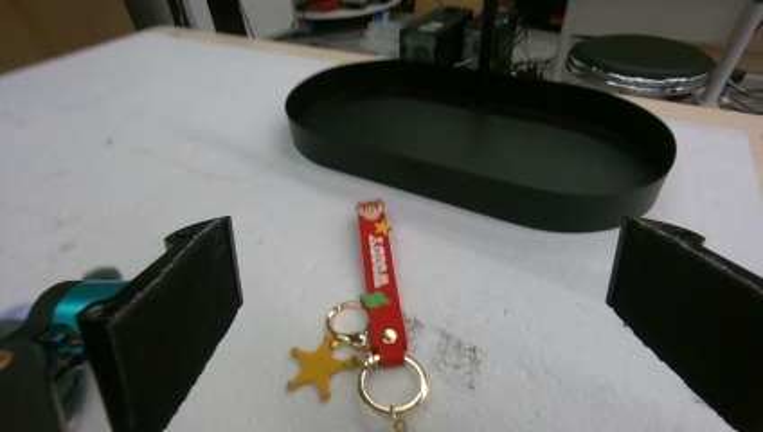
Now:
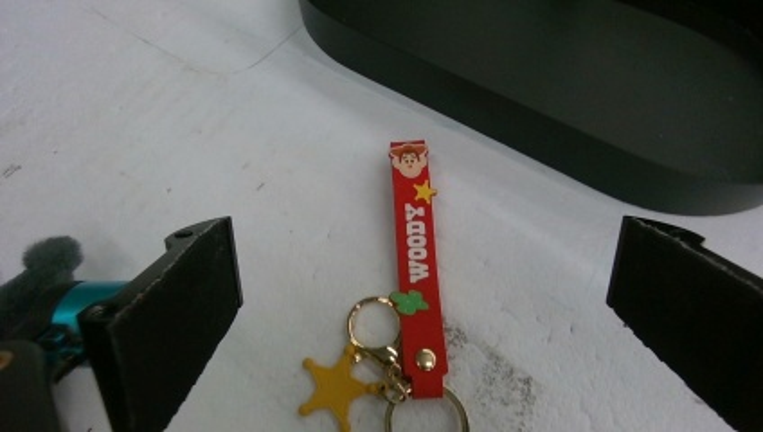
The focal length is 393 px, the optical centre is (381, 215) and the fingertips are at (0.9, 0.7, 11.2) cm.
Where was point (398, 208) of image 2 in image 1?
[363, 238]
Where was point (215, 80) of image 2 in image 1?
[228, 181]
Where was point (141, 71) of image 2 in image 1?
[174, 180]
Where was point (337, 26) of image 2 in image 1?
[314, 136]
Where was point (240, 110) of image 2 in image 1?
[246, 198]
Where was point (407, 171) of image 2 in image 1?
[369, 216]
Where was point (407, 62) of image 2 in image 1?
[366, 152]
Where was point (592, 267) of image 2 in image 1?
[515, 271]
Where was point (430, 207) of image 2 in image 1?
[388, 238]
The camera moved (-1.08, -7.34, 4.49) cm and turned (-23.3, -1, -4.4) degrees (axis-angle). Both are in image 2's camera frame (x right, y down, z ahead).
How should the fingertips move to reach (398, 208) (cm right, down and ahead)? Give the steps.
Same point in image 1: (363, 238)
Lens distortion: small
Without the rotation = (363, 238) rotated by (23.3, 1, 4.4) degrees = (374, 71)
Parallax in y = 71 − 208 = -137 px
Pixels from centre = 71 − 215 = -144 px
Depth = (focal length × move down − pixels from centre × move ahead) / parallax = (393 × (-7.34) − (-144) × 4.49) / (-137) = (-2884.62 − (-646.56)) / (-137) = -2238.06 / (-137) = 16.3 cm
Right of the camera = (x − centre x) × depth / focal length = (398 − 381) × 16.3 / 393 = 0.7 cm
Down from the camera = (y − centre y) × depth / focal length = (208 − 215) × 16.3 / 393 = -0.3 cm
From the fingertips = (right, down, depth) − fingertips = (0.7, -0.3, 16.3) − (0.9, 0.7, 11.2) = (-0.2, -1.0, 5.1) cm
Between the fingers? no
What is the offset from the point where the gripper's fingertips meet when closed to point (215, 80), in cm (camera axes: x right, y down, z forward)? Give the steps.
Same point in image 1: (228, 181)
Lens distortion: small
Without the rotation = (228, 181) rotated by (23.3, 1, 4.4) degrees = (226, -9)
Parallax in y = -9 − 80 = -89 px
Pixels from centre = -9 − 215 = -224 px
Depth = (focal length × move down − pixels from centre × move ahead) / parallax = (393 × (-7.34) − (-224) × 4.49) / (-89) = (-2884.62 − (-1005.76)) / (-89) = -1878.86 / (-89) = 21.1 cm
Right of the camera ≈ -9.0 cm
Down from the camera ≈ -7.3 cm
From the fingertips = (right, down, depth) − fingertips = (-9.0, -7.3, 21.1) − (0.9, 0.7, 11.2) = (-9.9, -8.0, 9.9) cm
Between the fingers? no
